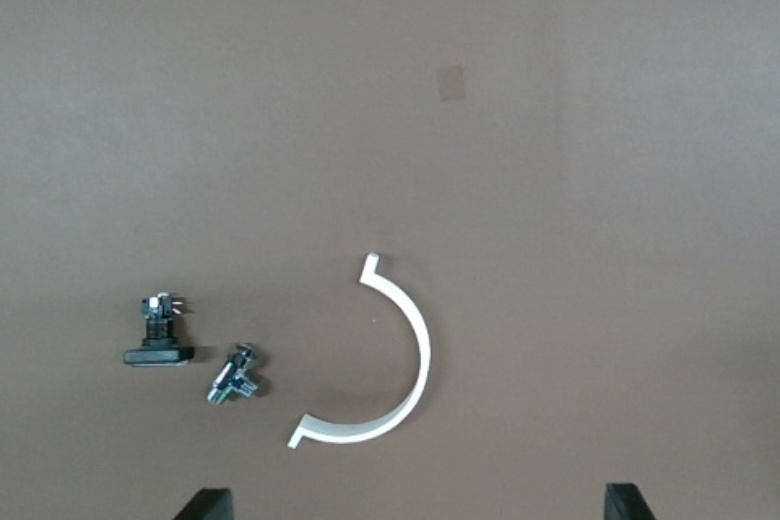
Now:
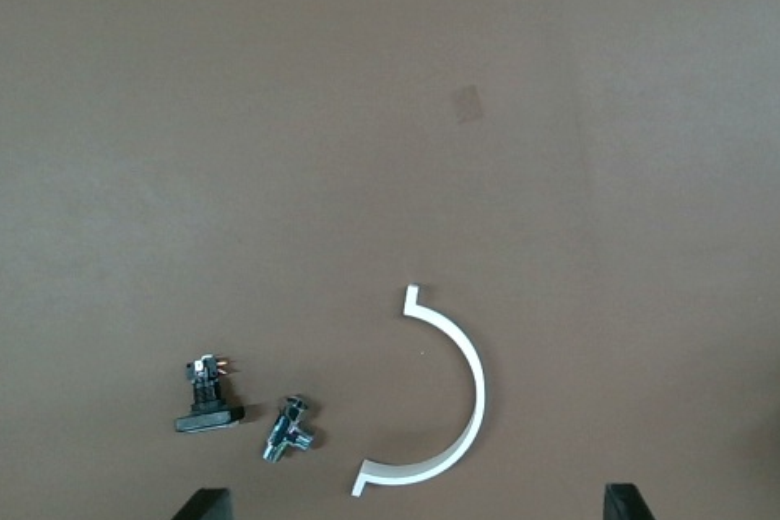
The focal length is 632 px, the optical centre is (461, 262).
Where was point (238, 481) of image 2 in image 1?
[180, 417]
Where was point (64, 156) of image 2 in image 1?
[40, 75]
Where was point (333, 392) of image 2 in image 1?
[283, 346]
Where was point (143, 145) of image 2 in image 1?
[122, 76]
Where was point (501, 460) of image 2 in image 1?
[436, 433]
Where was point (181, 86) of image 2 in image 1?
[167, 21]
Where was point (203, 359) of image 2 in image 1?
[159, 297]
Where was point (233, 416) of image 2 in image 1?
[182, 356]
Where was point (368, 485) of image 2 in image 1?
[304, 438]
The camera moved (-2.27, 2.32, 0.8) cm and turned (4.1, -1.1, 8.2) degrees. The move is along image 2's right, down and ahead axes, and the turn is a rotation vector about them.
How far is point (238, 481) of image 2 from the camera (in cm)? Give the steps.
Match in image 1: (180, 417)
Lens distortion: small
Corrected for the turn = (180, 417) rotated by (-4.1, 1.1, -8.2) degrees = (217, 503)
Shift in y = 503 - 481 = 22 px
Pixels from centre = 503 - 262 = 241 px
Depth = (focal length × move down - pixels from centre × move ahead) / shift = (632 × 2.32 - 241 × 0.8) / 22 = (1466.24 - 192.8) / 22 = 1273.44 / 22 = 57.9 cm
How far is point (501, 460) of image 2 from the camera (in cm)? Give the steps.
Match in image 1: (436, 433)
Lens distortion: small
Corrected for the turn = (436, 433) rotated by (-4.1, 1.1, -8.2) degrees = (476, 483)
Shift in x = 476 - 501 = -25 px
Pixels from centre = 476 - 461 = 15 px
Depth = (focal length × move right - pixels from centre × move ahead) / shift = (632 × (-2.27) - 15 × 0.8) / (-25) = (-1434.64 - 12) / (-25) = -1446.64 / (-25) = 57.9 cm
